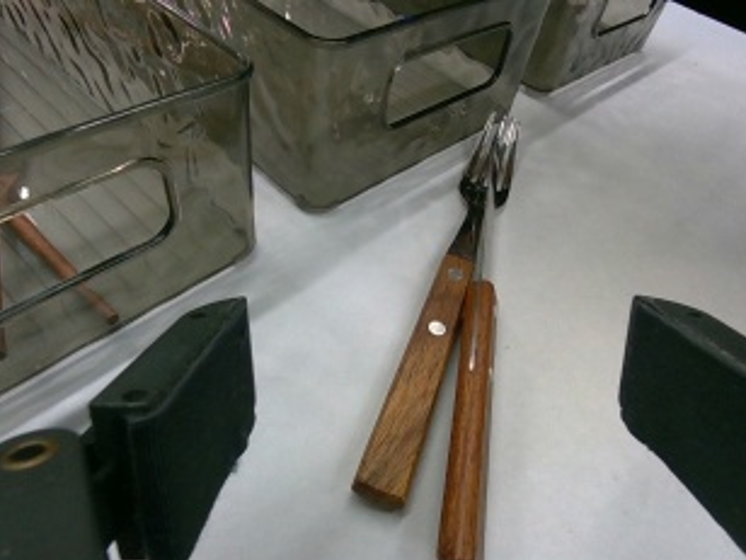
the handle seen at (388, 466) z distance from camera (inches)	6
